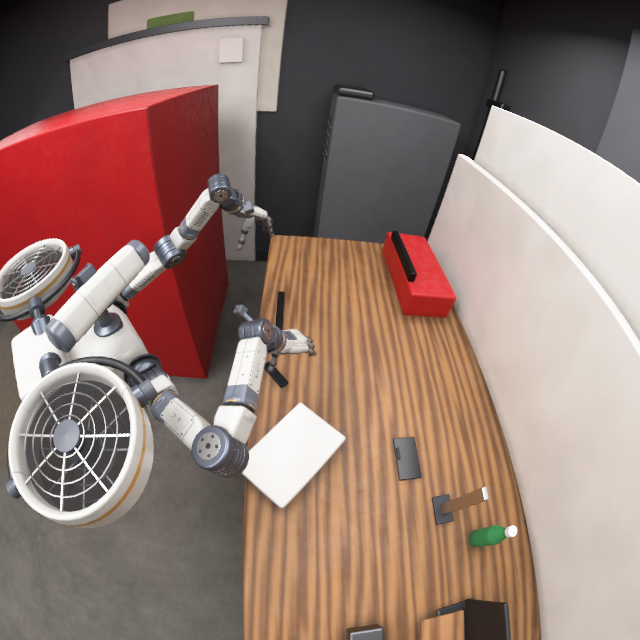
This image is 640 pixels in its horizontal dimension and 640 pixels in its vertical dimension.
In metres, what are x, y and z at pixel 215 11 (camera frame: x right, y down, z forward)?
(-0.728, -2.148, 1.213)

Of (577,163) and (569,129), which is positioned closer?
(577,163)

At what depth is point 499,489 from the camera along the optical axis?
2.491 feet

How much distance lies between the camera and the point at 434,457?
2.745ft

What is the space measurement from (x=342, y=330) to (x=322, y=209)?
1344 mm

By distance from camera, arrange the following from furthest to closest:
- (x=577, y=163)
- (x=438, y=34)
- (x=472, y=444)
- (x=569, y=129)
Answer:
1. (x=438, y=34)
2. (x=569, y=129)
3. (x=472, y=444)
4. (x=577, y=163)

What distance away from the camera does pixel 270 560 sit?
1.944 ft

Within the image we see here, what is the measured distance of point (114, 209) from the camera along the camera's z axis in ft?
3.290

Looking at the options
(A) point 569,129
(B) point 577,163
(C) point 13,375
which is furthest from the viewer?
(C) point 13,375

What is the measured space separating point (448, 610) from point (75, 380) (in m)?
1.054

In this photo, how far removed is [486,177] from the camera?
102.7 cm

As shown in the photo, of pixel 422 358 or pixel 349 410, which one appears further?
pixel 422 358

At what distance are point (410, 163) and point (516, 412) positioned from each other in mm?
1778

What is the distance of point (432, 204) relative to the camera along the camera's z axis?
2.142 m

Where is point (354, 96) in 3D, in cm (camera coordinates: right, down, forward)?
(22.2, -143.6, 156.1)

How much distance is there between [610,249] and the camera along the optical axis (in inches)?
20.51

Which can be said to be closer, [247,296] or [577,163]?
[577,163]

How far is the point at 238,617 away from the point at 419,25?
3878 mm

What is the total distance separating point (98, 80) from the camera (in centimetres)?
138.3

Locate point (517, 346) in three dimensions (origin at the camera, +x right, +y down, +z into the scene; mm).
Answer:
(678, 91, 880)

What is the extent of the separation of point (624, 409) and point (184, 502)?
6.458 feet

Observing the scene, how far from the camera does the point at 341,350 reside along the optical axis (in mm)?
1089

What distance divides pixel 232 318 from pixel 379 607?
7.168ft
